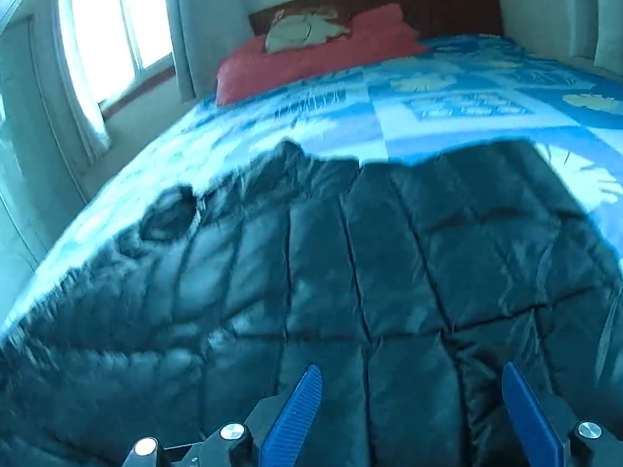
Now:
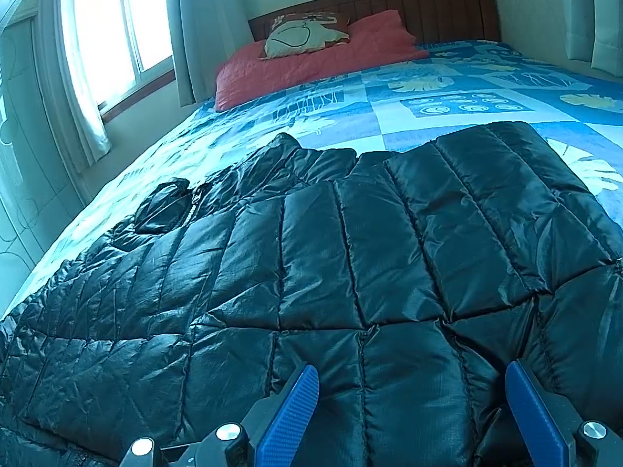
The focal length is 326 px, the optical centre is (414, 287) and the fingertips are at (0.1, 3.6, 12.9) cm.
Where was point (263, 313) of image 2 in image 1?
[272, 326]
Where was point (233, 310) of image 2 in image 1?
[243, 323]
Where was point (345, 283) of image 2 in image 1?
[351, 297]
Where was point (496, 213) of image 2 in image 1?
[498, 234]
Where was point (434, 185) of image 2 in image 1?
[438, 204]
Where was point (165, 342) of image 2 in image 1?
[180, 357]
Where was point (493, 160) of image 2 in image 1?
[496, 182]
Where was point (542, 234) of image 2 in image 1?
[542, 257]
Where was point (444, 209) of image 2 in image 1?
[447, 229]
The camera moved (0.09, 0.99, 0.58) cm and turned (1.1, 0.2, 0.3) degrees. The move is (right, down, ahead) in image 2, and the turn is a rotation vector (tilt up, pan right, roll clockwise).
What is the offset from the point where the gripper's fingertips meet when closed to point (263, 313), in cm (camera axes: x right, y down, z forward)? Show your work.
Same point in image 1: (272, 326)
Lens distortion: small
Corrected for the turn = (272, 326) rotated by (-1.1, -0.2, -0.3) degrees = (271, 333)
Parallax in y = 333 − 313 = 20 px
Pixels from centre = 333 − 287 = 46 px
Depth = (focal length × move down − pixels from centre × move ahead) ÷ parallax = (326 × 0.99 − 46 × 0.58) ÷ 20 = (322.74 − 26.68) ÷ 20 = 296.06 ÷ 20 = 14.8 cm
Right of the camera ≈ -7.4 cm
Down from the camera ≈ 1.3 cm
Offset = (right, down, depth) − fingertips = (-7.4, 1.3, 14.8) − (0.1, 3.6, 12.9) = (-7.5, -2.3, 1.9) cm
Between the fingers? no
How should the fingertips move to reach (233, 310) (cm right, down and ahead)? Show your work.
Same point in image 1: (243, 323)
Lens distortion: too large to triangulate
Estimated depth ≈ 14.2 cm
Right of the camera ≈ -8.9 cm
Down from the camera ≈ 1.1 cm
Offset = (right, down, depth) − fingertips = (-8.9, 1.1, 14.2) − (0.1, 3.6, 12.9) = (-9.0, -2.5, 1.3) cm
Between the fingers? no
